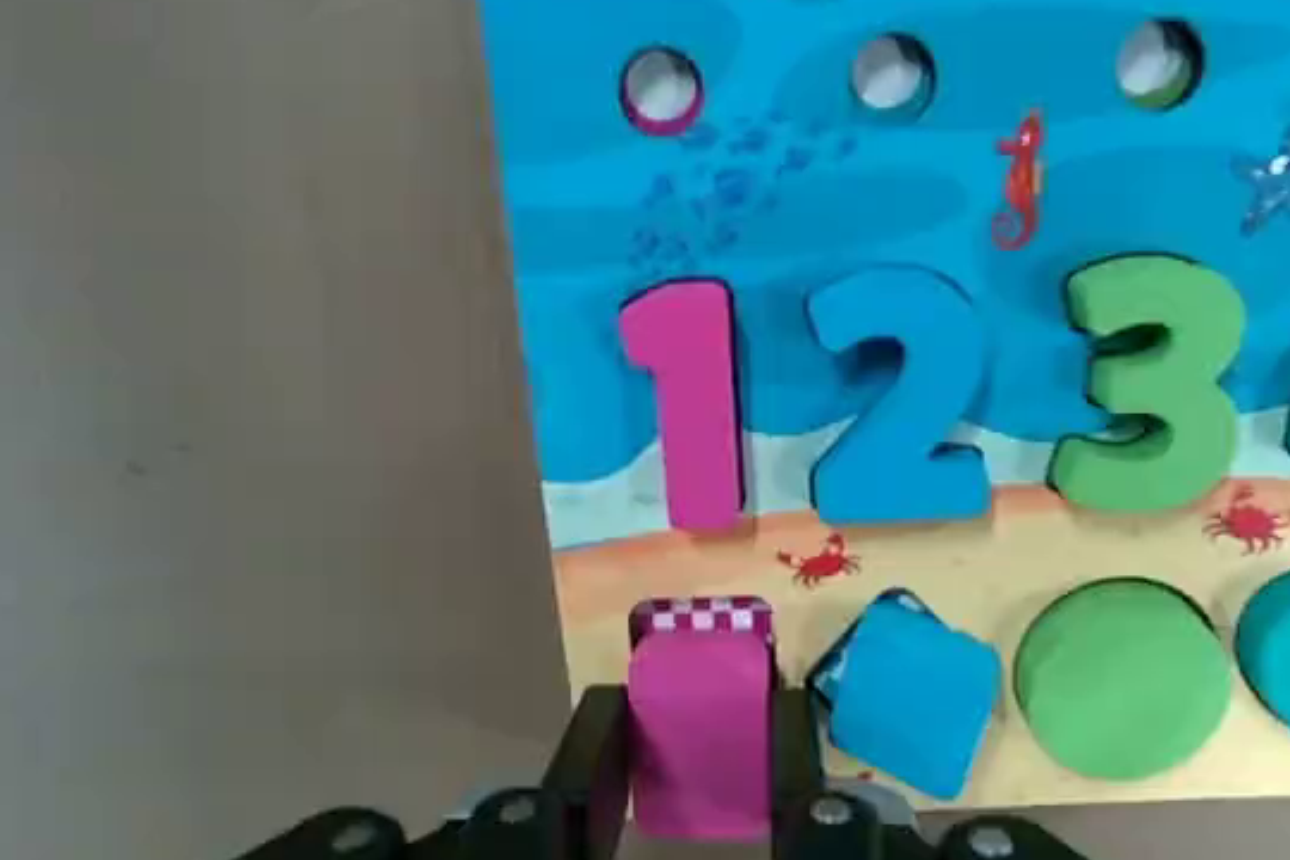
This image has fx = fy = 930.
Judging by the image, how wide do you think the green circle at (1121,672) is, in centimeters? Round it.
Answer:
3 cm.
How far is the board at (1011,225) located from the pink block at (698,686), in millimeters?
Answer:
86 mm.
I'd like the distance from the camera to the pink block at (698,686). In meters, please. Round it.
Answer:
0.15 m.
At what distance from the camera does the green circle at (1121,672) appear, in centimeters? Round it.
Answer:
15 cm.
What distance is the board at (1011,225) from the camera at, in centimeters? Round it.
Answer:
14 cm.
